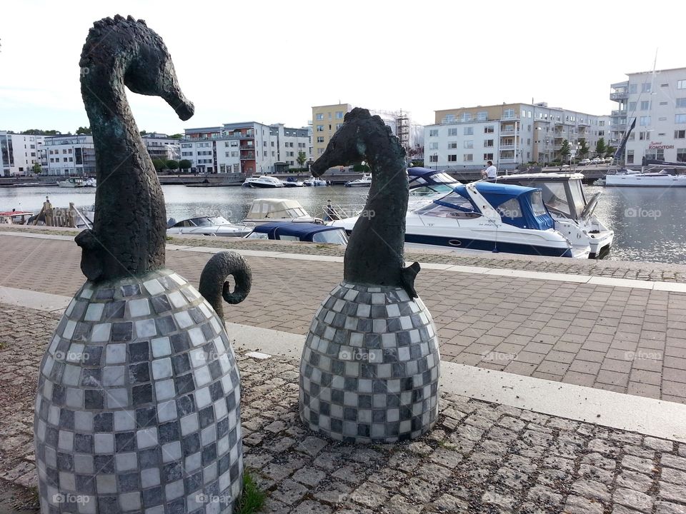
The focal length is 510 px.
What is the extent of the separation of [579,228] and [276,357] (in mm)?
13188

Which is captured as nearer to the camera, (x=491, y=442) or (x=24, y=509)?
(x=24, y=509)

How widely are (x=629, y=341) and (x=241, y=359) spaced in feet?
15.3

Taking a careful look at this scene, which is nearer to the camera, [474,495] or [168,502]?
[168,502]

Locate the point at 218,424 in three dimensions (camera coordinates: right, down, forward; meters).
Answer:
(-0.70, 0.94, 2.85)

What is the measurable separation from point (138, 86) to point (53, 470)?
2.19 meters

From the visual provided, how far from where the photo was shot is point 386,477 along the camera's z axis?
346 cm

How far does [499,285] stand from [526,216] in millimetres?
6316

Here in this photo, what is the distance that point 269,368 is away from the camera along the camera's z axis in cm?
548

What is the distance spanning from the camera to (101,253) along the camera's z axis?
9.00 feet

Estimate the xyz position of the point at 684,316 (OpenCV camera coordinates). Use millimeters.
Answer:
(4832, 843, 7207)

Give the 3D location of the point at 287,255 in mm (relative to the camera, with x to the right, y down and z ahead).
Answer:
(-1392, -27, 12820)

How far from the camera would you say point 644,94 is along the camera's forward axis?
74312 mm

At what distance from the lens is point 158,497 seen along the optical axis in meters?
2.66

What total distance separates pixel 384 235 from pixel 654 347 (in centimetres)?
416

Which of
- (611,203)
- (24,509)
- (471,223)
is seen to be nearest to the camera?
(24,509)

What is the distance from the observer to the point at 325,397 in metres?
3.89

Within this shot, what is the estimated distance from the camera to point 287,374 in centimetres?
530

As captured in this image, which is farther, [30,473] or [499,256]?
[499,256]

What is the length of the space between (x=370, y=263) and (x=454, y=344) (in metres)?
2.83

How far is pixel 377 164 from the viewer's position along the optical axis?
3.94 metres

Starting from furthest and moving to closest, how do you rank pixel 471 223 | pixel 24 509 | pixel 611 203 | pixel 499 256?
pixel 611 203 → pixel 471 223 → pixel 499 256 → pixel 24 509

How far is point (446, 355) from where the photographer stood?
592 centimetres
